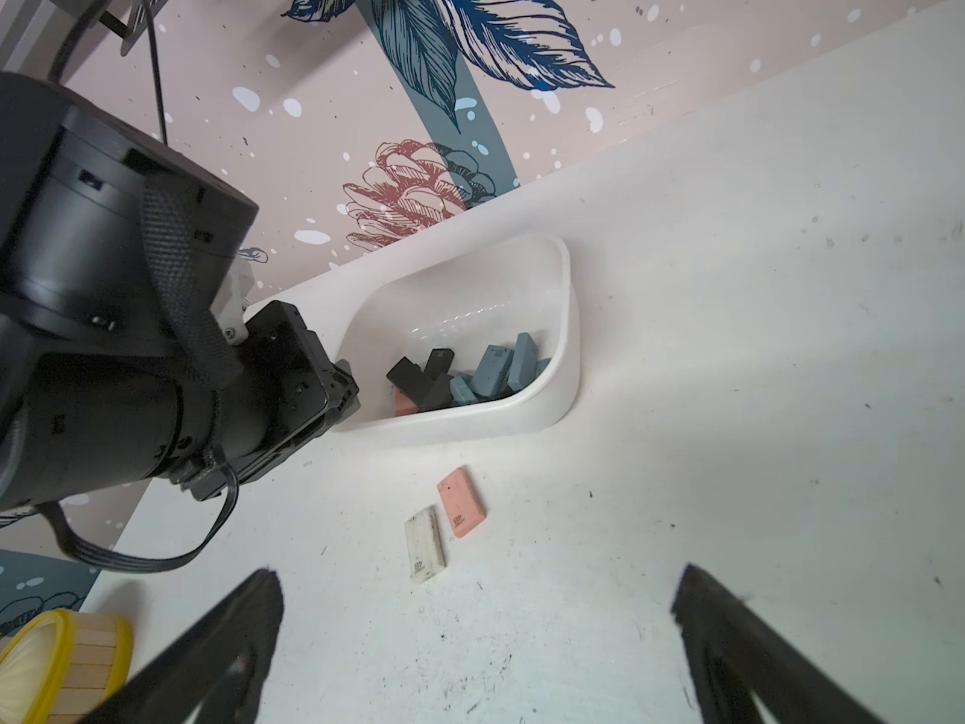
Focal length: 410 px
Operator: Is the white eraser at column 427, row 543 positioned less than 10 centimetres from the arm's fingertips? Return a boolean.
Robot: False
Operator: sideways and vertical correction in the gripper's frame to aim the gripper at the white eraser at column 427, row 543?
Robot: Left 3.8 centimetres and down 16.7 centimetres.
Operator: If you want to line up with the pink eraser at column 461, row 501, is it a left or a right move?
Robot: Left.
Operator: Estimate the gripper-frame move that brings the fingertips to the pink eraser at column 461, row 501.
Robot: Left 1.3 centimetres, down 14.4 centimetres and forward 17.2 centimetres.
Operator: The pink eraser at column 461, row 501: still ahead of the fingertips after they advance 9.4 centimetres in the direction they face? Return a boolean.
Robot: True
